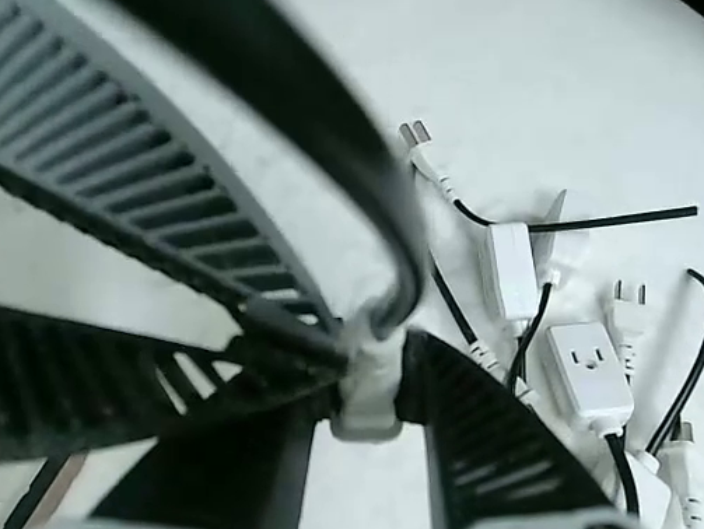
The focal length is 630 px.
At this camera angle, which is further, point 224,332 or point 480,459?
point 224,332

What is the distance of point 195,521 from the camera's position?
0.082 m

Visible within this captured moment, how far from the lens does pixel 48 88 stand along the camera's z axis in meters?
0.077

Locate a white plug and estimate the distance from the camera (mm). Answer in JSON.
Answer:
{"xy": [367, 388], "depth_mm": 126}

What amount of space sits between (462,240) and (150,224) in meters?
0.275

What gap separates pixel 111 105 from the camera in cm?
8.1

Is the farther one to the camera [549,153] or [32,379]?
[549,153]

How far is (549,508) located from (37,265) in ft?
0.943

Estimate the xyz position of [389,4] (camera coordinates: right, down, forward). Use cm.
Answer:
(2.7, -18.4, 44.7)

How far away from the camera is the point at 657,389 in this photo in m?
0.309

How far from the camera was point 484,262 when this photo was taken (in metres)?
0.326

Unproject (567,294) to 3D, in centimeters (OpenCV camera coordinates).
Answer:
(11.4, 1.6, 33.2)

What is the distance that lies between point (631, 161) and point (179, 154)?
1.195ft

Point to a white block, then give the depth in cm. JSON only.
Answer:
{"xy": [511, 270], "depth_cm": 31.2}

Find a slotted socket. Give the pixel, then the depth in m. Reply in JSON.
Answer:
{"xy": [587, 371], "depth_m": 0.287}

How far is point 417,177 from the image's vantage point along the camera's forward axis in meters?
0.365

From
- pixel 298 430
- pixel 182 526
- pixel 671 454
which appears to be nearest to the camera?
pixel 182 526

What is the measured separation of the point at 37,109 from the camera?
3.04 inches

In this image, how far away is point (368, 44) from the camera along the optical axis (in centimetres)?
42.3

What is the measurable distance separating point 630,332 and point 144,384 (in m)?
0.277
